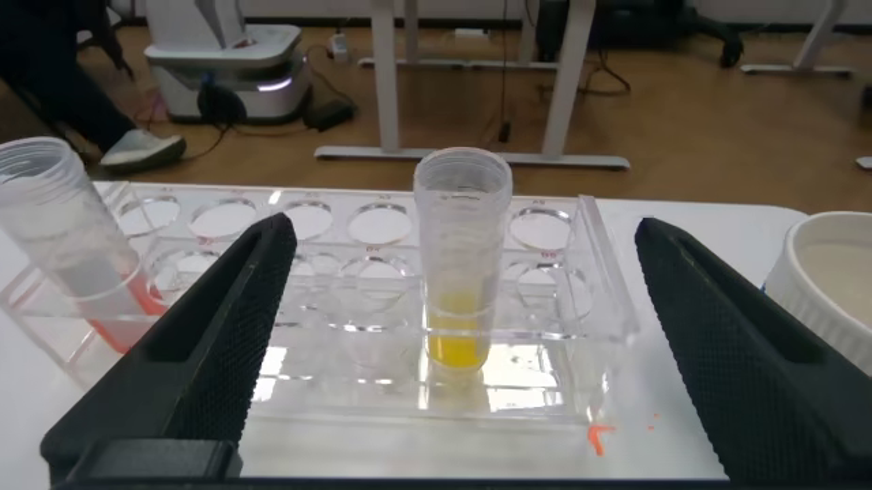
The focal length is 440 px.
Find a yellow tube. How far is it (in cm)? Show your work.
Position in the image: (461, 259)
Endpoints: (421, 258), (500, 258)
Apparent span = 500 - 421 = 79 px
True span ≈ 2.7 cm
Distance = focal length × true span / apparent span = 440 × 2.7 / 79 = 15.0 cm
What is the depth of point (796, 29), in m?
2.780
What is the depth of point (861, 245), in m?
0.171
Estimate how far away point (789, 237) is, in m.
0.161
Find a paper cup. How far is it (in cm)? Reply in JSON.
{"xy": [830, 278], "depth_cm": 16.8}
